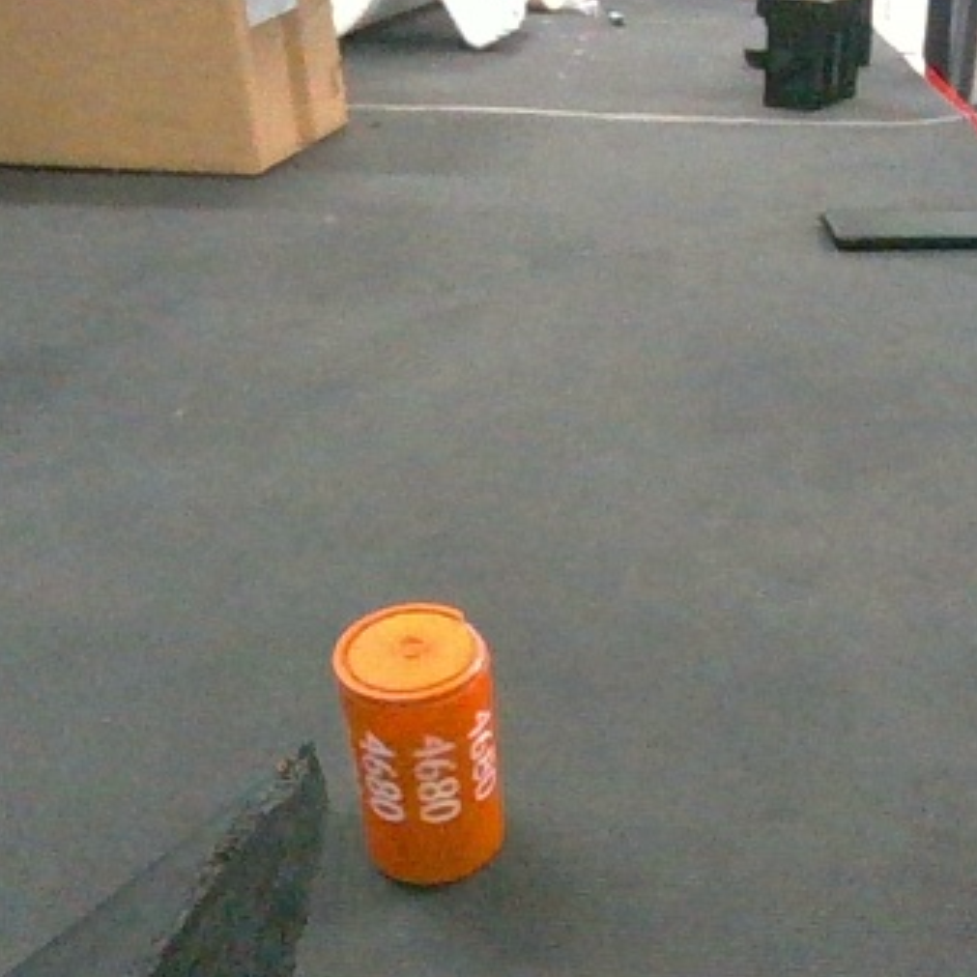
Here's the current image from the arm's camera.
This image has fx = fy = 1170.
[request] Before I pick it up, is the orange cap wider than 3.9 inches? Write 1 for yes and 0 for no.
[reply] 0
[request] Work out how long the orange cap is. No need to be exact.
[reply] 4 inches
